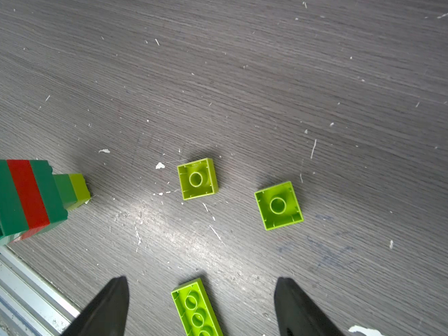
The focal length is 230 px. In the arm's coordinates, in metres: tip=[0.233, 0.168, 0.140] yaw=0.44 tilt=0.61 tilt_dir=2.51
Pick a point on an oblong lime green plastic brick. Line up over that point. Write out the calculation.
Oblong lime green plastic brick: at (199, 319)
Spot straight below the gripper: (250, 224)
Offset right in the picture: about -0.051 m
Offset up in the picture: about -0.089 m
Picture right, in the arm's axes = (cos(yaw), sin(yaw)) = (cos(0.44), sin(0.44)) = (0.905, 0.426)
Picture up, in the arm's axes = (-sin(yaw), cos(yaw)) = (-0.426, 0.905)
Move = offset right * picture right + offset up * picture up = -0.051 * (0.905, 0.426) + (-0.089) * (-0.426, 0.905) = (-0.008, -0.102) m
Goal = tip + move = (0.233, 0.168) + (-0.008, -0.102) = (0.225, 0.066) m
Distance to move = sqrt((-0.008)^2 + (-0.102)^2) = 0.102 m
Lined up already (within 0.02 m)? 0.102 >= 0.02, so no
